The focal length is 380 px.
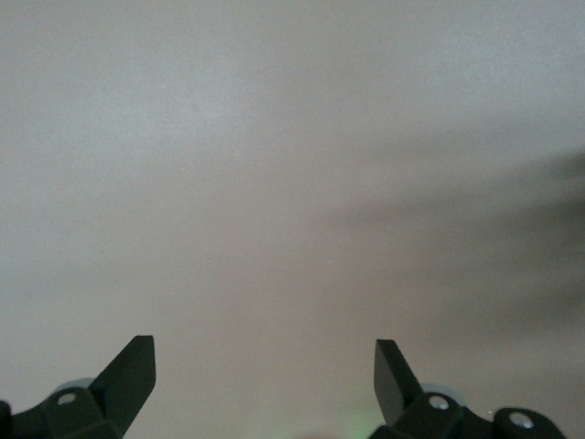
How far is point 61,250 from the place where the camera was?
58.0 centimetres

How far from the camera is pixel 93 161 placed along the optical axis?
1.793 ft

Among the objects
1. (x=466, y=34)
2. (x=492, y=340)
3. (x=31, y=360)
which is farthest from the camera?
(x=31, y=360)

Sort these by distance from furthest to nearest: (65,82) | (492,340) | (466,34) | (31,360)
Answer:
(31,360)
(492,340)
(65,82)
(466,34)

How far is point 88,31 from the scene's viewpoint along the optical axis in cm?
50.4

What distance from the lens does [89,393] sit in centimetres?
10.7

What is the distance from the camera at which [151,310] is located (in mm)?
600

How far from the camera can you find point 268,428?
64.5 cm

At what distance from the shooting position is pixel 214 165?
542 millimetres

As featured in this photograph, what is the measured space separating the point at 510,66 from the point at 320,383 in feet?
1.803

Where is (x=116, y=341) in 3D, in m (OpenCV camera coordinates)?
(-0.293, 0.202, 0.615)

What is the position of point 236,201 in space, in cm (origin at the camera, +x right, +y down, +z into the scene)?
(-8.3, -2.7, 55.3)

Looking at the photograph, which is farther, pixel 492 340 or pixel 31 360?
pixel 31 360

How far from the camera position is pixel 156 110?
52.6cm

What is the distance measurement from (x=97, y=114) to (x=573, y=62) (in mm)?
653

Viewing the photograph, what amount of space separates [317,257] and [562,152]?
1.225 feet

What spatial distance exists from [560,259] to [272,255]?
0.428m

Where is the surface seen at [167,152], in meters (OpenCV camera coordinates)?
(-0.181, -0.097, 0.540)

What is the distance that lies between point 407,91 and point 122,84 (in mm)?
397

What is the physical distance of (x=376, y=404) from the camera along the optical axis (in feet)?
2.046

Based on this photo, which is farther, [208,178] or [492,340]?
[492,340]

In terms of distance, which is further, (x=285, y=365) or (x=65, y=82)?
(x=285, y=365)

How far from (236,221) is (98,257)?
0.227 metres
